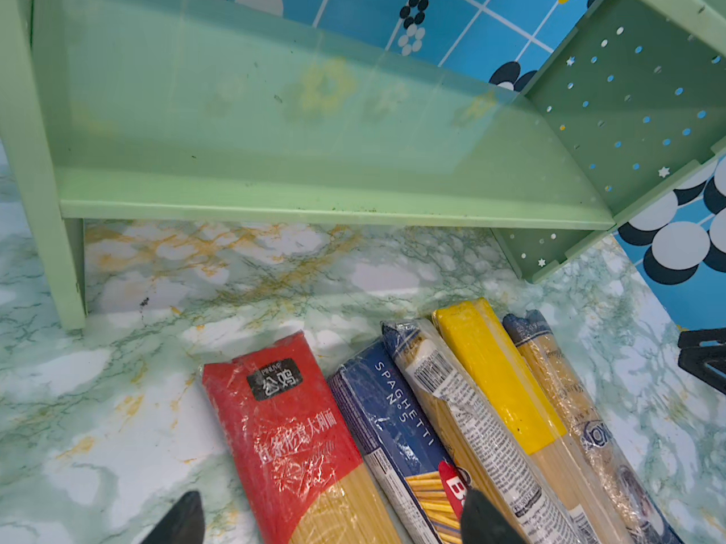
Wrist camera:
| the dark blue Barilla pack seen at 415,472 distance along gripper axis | 0.12 metres |
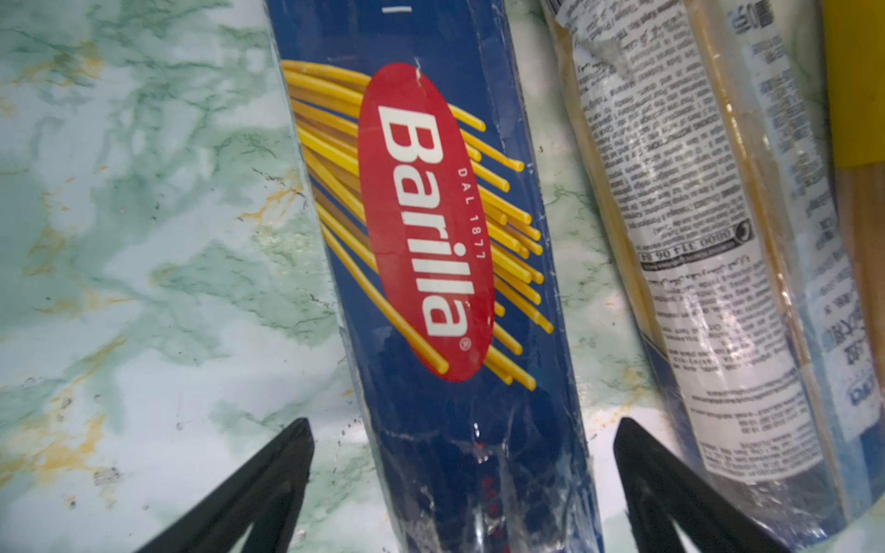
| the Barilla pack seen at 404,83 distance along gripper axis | 0.04 metres |
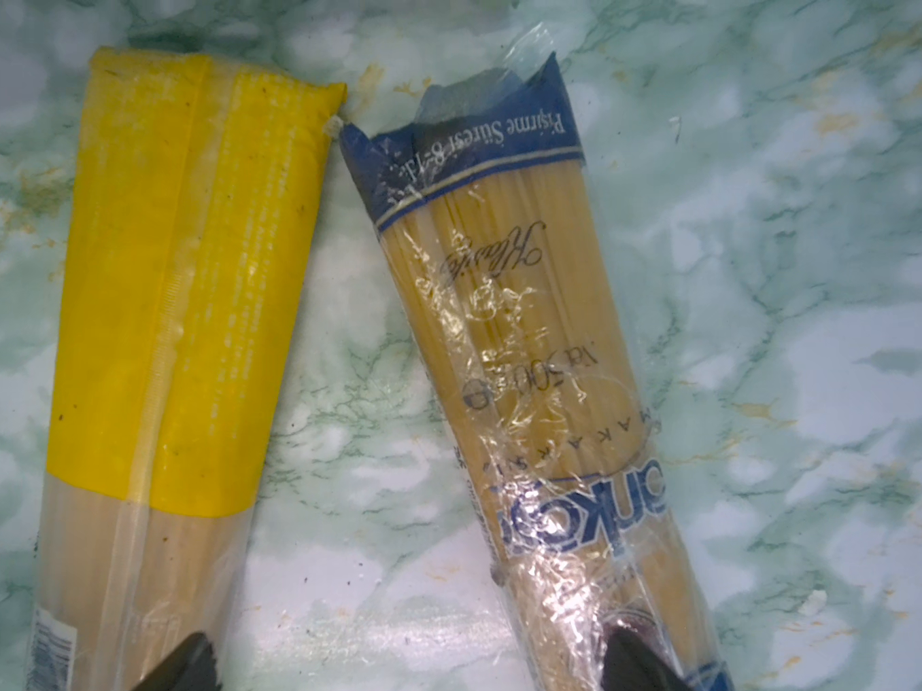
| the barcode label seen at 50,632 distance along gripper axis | 0.05 metres |
